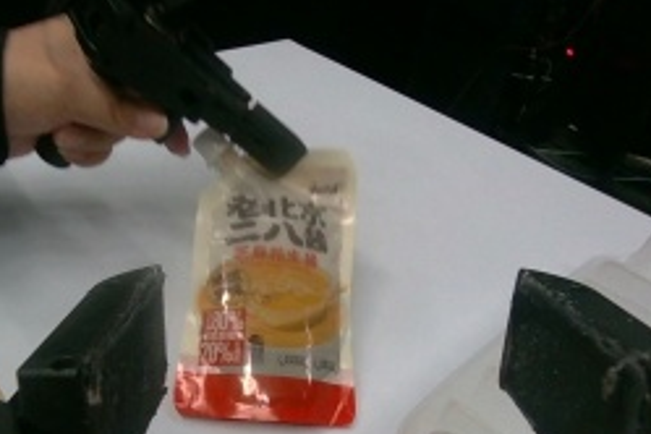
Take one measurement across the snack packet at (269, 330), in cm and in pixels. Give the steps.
Physical span ≈ 13.5 cm
Edges: (263, 419), (280, 179)
Span in the image = √((280 − 263)² + (419 − 179)²) = 241 px
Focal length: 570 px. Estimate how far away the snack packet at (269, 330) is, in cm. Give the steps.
Distance from the camera = focal length × physical span ÷ span in the image = 570 × 13.5 ÷ 241 = 31.9 cm
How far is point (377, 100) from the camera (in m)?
0.615
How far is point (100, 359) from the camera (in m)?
0.070
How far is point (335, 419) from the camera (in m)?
0.282
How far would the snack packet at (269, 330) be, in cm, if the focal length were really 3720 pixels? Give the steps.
Distance from the camera = focal length × physical span ÷ span in the image = 3720 × 13.5 ÷ 241 = 208.4 cm
